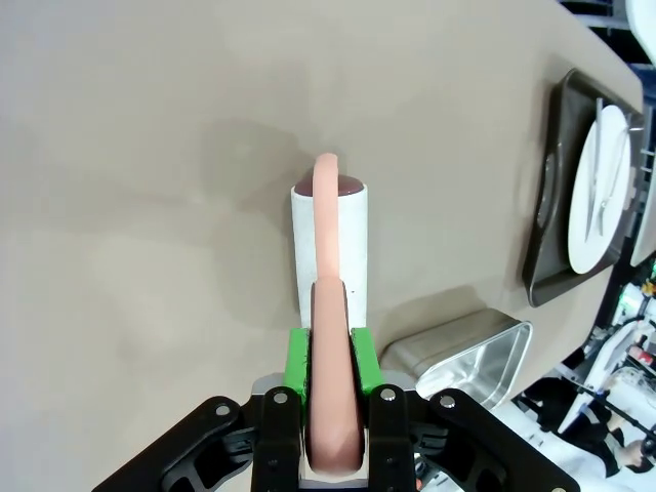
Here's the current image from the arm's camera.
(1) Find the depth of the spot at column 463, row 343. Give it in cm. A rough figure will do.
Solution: Approximately 31 centimeters.
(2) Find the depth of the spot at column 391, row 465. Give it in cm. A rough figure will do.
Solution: Approximately 8 centimeters.
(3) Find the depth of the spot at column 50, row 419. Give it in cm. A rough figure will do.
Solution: Approximately 19 centimeters.
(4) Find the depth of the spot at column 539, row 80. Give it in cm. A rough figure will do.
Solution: Approximately 32 centimeters.
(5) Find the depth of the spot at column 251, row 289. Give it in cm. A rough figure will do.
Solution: Approximately 24 centimeters.
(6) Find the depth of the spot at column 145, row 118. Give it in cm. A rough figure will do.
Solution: Approximately 17 centimeters.
